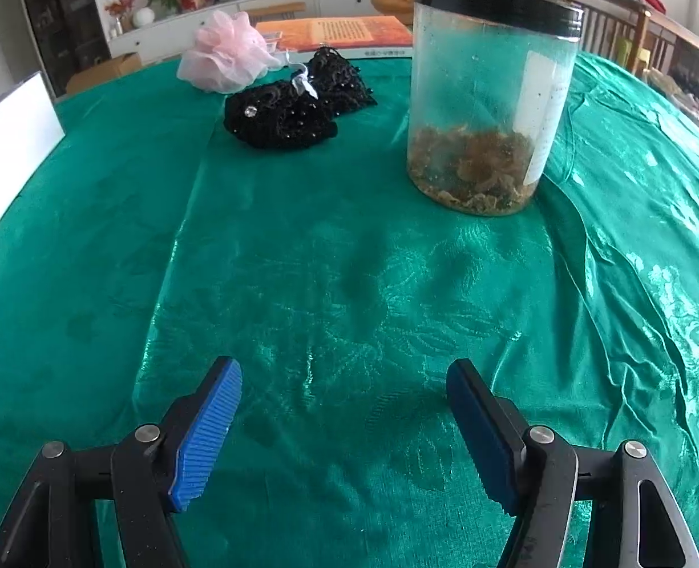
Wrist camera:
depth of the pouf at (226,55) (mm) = 262
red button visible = no
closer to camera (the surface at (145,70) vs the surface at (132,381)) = surface at (132,381)
